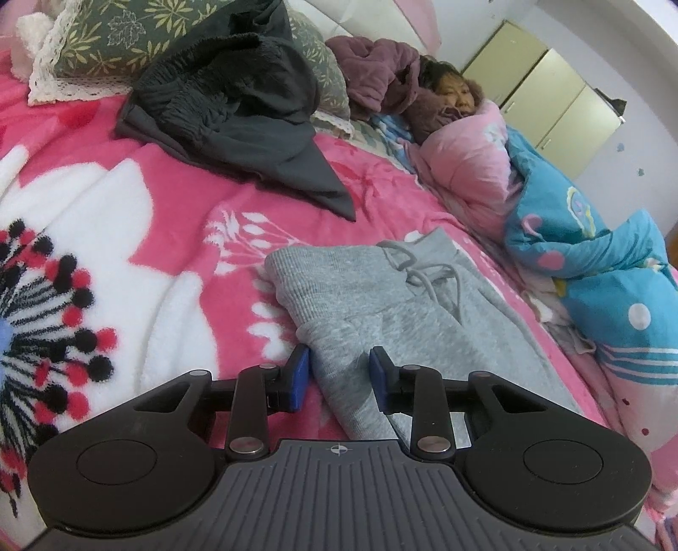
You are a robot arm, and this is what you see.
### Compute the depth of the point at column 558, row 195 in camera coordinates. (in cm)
57.0 centimetres or so.

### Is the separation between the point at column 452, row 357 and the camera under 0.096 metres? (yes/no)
no

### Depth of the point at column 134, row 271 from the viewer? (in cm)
Around 12.7 centimetres.

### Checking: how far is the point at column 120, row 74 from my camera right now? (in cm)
Around 18.5 centimetres.

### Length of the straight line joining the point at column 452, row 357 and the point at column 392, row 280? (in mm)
It comes to 66 millimetres.

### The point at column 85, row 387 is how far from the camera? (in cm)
I'd estimate 8.3 centimetres.

